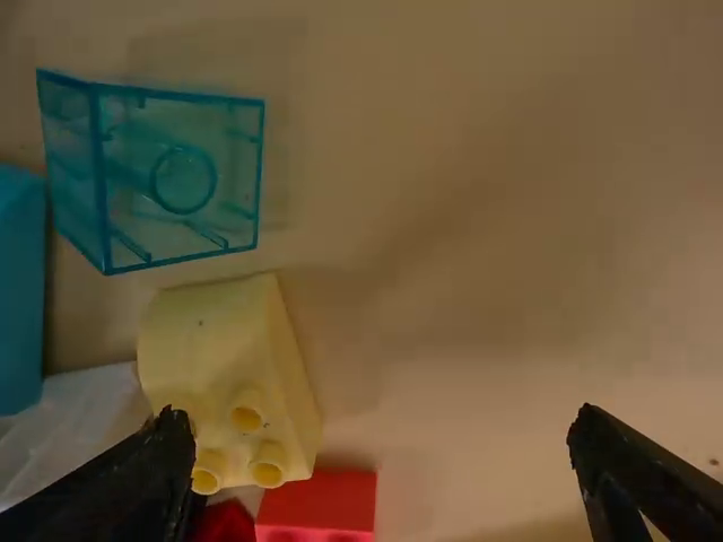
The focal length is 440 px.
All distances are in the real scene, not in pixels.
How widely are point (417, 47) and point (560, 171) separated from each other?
0.04 metres

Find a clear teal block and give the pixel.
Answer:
(182, 182)

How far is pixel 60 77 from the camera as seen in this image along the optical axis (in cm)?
7.8

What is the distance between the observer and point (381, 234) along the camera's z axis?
0.10 metres

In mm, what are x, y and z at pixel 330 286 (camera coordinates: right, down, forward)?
(-10, 3, 111)

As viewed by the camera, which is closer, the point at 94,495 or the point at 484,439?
the point at 94,495

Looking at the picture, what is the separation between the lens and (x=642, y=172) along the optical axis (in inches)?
3.77

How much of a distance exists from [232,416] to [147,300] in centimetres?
3.9

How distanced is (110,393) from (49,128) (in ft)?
0.25

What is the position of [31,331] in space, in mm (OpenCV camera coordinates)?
(-89, 15, 115)

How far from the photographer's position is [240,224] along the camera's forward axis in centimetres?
9.8

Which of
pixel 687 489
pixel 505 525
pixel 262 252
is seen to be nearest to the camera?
pixel 687 489

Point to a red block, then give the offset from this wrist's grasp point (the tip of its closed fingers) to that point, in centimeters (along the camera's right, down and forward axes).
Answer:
[319,506], offset (-1.5, 3.1, 2.9)

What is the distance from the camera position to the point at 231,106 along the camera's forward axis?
8.7 cm

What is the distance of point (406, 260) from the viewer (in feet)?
0.35

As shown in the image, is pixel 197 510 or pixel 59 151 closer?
pixel 59 151

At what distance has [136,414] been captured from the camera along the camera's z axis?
0.430 ft

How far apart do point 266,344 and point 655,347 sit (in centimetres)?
9.7

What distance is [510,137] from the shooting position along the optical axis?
95 mm

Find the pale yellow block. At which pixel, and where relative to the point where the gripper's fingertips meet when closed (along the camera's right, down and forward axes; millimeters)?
(227, 361), offset (-35, -14, 11)
